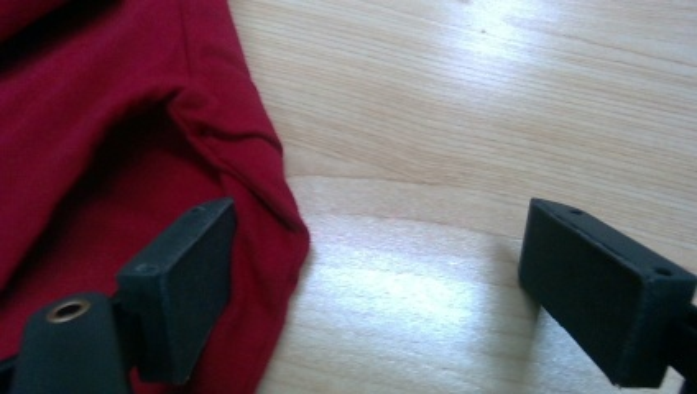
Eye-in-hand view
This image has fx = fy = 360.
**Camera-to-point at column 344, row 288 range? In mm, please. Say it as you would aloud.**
One hundred fourteen millimetres

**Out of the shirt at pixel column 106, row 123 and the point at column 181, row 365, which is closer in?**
The point at column 181, row 365

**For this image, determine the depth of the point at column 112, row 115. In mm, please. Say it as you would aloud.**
One hundred fifteen millimetres

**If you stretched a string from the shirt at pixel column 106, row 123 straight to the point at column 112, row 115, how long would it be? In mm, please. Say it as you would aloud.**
Three millimetres

